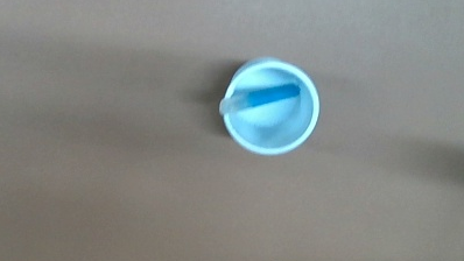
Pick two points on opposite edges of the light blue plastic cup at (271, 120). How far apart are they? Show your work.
Real size ≈ 9.3 cm
Endpoints: (271, 58), (271, 154)
Size in the image = 154 − 58 = 96 px
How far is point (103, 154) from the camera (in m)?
0.563
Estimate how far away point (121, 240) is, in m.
0.585
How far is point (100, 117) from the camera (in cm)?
55.3
